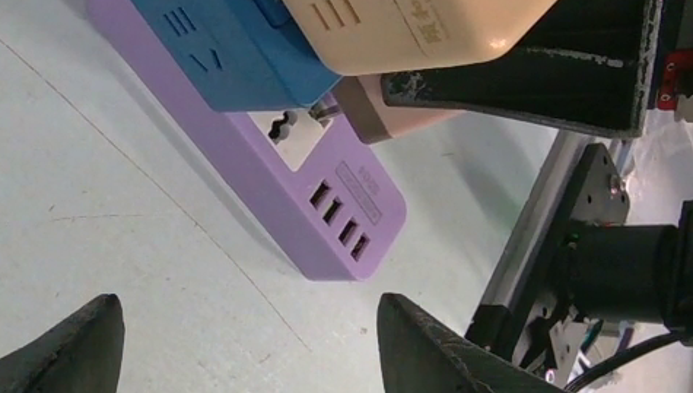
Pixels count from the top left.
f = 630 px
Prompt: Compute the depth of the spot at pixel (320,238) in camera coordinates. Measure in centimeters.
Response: 26

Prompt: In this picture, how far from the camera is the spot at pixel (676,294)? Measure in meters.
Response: 0.38

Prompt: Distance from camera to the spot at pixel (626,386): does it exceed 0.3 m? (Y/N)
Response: Y.

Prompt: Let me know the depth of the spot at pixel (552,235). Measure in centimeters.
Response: 43

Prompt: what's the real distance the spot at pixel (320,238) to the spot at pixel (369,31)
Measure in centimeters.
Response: 13

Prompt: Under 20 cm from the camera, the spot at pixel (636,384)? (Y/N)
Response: N.

